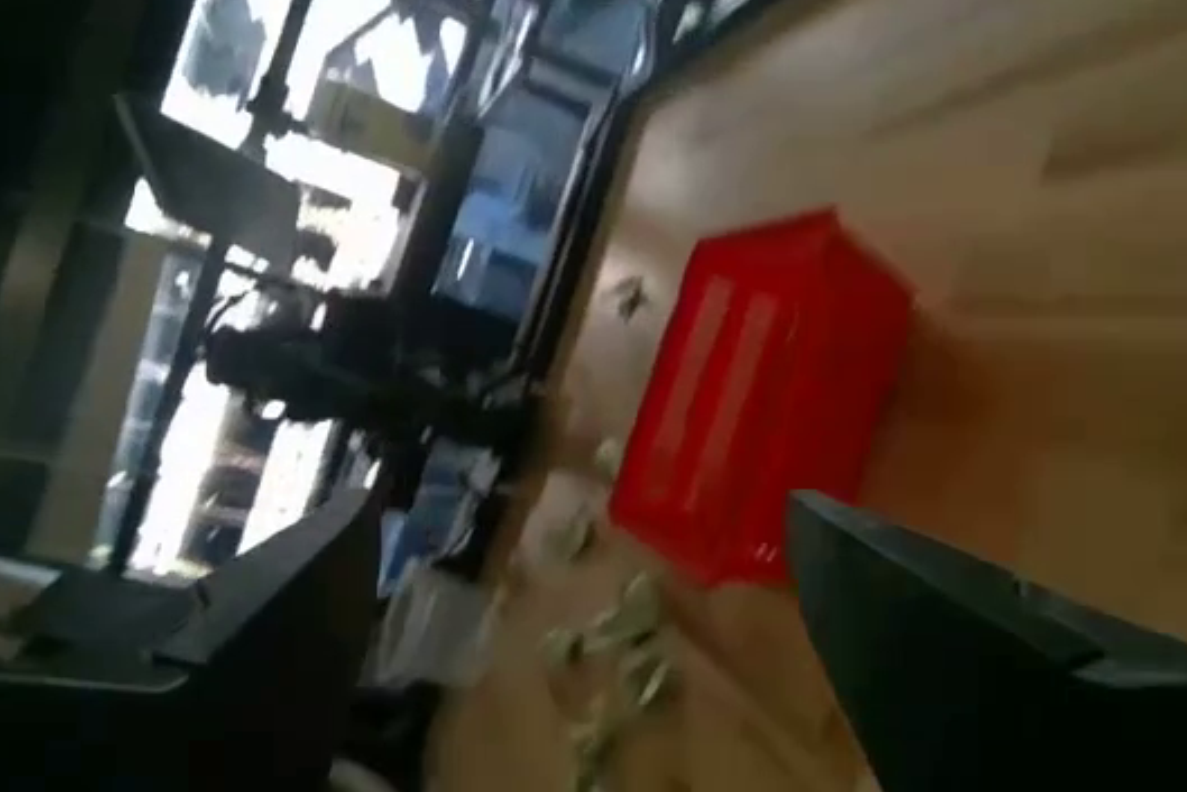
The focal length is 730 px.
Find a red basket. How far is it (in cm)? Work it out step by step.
Position in the image: (773, 378)
Opposite edges: (704, 579), (828, 211)
Size in pixels = √((828 - 704)² + (579 - 211)²) = 388 px
Real size ≈ 14.8 cm
Depth = focal length × real size / size in pixels = 730 × 14.8 / 388 = 27.8 cm
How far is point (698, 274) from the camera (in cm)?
36.7
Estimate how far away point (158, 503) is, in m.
2.851
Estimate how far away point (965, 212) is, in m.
0.282
